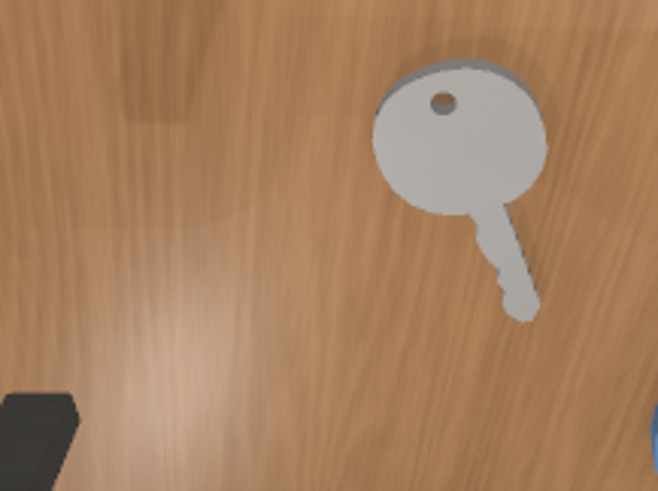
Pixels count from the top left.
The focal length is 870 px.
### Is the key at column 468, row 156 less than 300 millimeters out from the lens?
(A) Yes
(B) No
A

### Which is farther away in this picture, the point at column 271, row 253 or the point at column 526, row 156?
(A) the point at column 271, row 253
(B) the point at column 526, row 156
A

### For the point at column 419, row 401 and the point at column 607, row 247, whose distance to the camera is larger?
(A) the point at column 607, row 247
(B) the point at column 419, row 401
B

